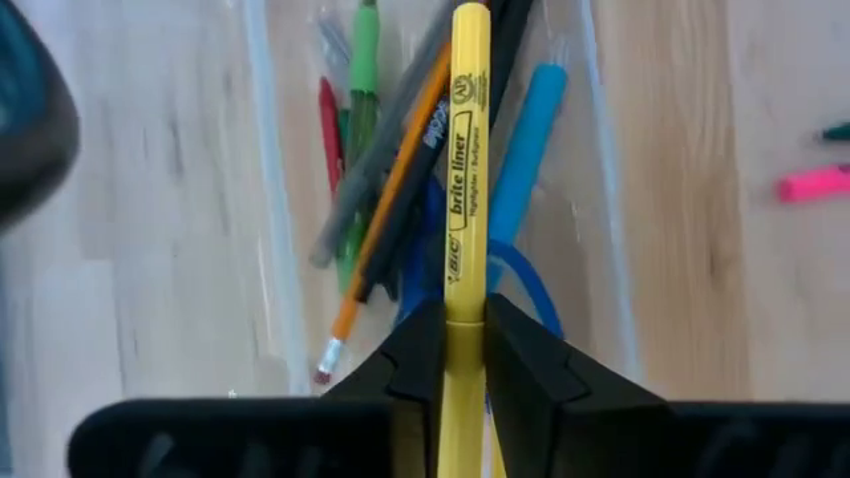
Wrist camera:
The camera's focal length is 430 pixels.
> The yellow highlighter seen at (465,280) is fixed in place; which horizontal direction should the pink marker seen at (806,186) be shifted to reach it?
left
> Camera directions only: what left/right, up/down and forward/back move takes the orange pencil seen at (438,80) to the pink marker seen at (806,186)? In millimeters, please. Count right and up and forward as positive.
(+127, -44, -20)
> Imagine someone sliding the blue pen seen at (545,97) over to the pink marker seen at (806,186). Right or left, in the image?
right
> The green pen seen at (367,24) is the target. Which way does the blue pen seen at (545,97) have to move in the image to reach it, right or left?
left
